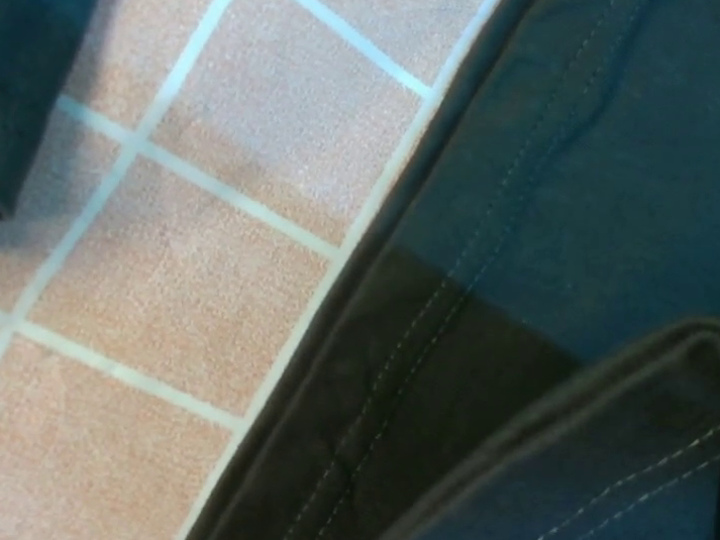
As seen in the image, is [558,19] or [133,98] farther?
[558,19]

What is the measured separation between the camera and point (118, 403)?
17.8 cm

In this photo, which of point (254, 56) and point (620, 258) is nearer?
point (254, 56)

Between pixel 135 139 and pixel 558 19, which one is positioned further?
pixel 558 19

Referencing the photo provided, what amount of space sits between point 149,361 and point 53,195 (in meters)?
0.04

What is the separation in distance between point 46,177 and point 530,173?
96 mm

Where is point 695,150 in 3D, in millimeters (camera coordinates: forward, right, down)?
(208, 79, -28)

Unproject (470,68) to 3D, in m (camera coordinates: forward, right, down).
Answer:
(0.190, 0.023, -0.043)

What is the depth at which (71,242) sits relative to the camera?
0.561 ft

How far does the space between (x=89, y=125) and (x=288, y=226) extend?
40 mm

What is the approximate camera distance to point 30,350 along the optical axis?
17.2 cm

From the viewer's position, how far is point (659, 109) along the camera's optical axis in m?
0.20

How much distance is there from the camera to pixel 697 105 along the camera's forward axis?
8.12 inches

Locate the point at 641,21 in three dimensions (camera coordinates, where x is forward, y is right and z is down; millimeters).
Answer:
(199, 63, -56)

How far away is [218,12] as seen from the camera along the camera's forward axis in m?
0.17

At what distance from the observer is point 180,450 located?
182mm

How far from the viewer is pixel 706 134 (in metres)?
0.21

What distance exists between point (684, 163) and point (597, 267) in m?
0.03

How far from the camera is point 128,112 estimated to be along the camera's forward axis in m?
0.17

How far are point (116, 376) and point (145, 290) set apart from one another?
1.7 centimetres

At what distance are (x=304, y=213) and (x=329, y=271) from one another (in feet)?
0.04
